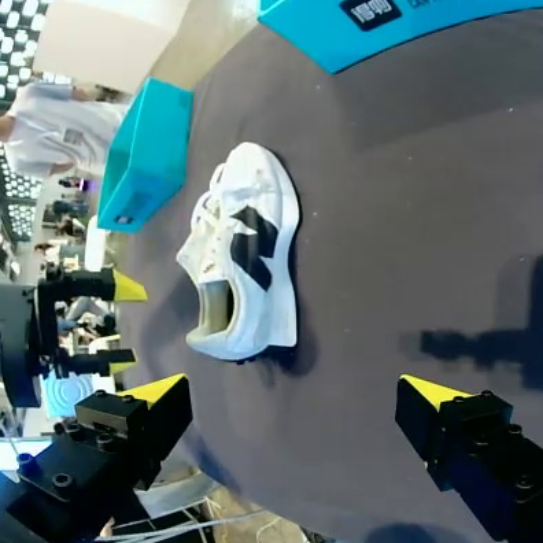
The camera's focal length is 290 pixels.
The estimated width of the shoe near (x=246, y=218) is 0.133 metres.
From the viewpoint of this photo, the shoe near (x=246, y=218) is 0.334 metres away.
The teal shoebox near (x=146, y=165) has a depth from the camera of 0.521 metres.
